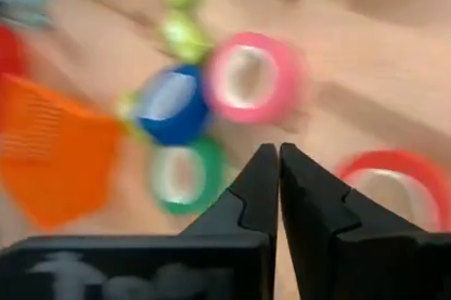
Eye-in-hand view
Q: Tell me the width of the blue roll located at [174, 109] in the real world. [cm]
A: ~5 cm
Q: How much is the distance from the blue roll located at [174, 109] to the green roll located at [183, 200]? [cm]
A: ~7 cm
